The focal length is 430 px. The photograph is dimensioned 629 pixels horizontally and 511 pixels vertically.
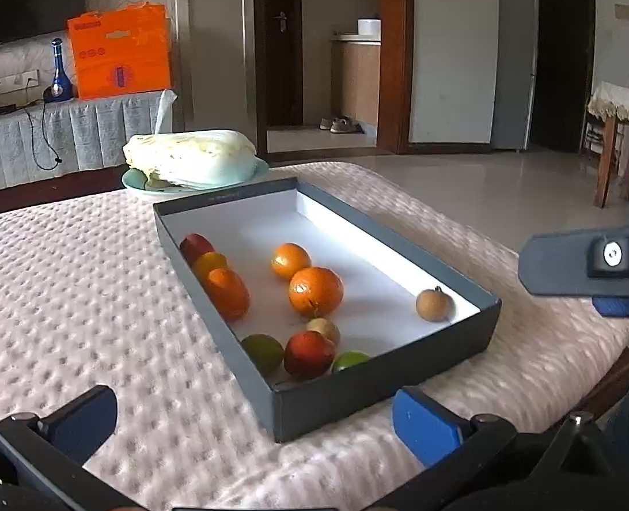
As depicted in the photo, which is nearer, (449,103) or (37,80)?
(37,80)

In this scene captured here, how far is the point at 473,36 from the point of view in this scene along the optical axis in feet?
8.65

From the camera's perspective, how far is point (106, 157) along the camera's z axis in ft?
5.52

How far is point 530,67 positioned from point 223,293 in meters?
3.64

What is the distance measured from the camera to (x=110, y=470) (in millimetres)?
193

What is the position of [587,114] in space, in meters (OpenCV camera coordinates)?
(2.702, -1.405, 3.420)

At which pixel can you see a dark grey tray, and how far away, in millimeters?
(372, 390), 240 millimeters

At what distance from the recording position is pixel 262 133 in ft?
7.82

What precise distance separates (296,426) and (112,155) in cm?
178.3

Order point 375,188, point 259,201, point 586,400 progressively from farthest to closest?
point 375,188, point 259,201, point 586,400

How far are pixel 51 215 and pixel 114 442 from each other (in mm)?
429

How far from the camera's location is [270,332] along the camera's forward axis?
310mm

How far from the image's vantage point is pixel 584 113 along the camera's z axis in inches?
137.15

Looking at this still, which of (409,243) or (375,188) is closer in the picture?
(409,243)

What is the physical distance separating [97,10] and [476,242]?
2.14 metres

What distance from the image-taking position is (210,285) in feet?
0.99

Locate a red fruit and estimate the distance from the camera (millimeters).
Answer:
(309,354), 255 millimeters

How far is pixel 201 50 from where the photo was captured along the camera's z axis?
200.3 cm

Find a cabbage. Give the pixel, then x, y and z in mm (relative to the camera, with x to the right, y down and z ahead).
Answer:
[194, 156], at (-154, -131, 539)

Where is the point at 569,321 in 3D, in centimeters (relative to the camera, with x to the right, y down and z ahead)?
(22.2, 5.1, 32.1)
